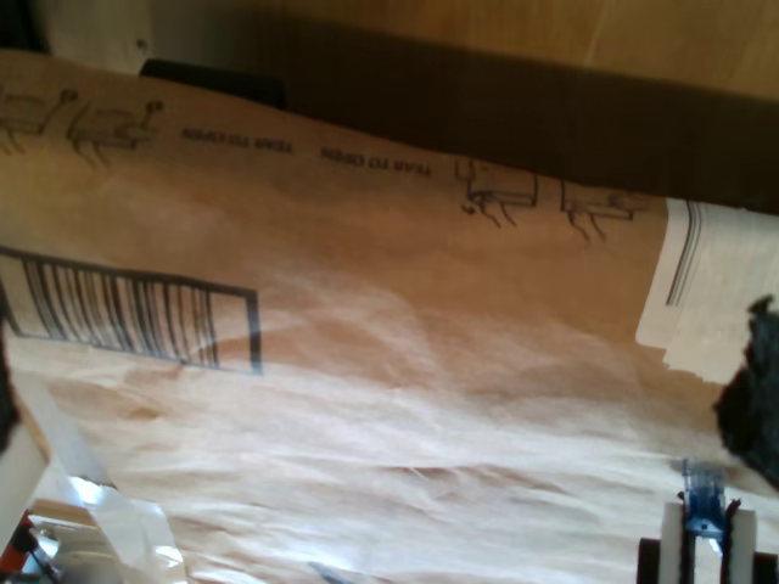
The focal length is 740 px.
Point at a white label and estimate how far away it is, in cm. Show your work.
Location: (712, 304)
Endpoints: (695, 373), (733, 208)
Span in pixels = √((733 - 695)² + (373 - 208)²) = 169 px
Actual span ≈ 4.3 cm
Distance from the camera = focal length × actual span / span in pixels = 740 × 4.3 / 169 = 18.8 cm
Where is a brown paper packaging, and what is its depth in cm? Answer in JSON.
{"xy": [366, 366], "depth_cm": 20.4}
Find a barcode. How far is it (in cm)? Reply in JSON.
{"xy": [133, 318], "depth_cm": 20.3}
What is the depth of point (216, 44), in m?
0.260
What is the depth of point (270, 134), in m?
0.181
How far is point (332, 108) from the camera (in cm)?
27.1
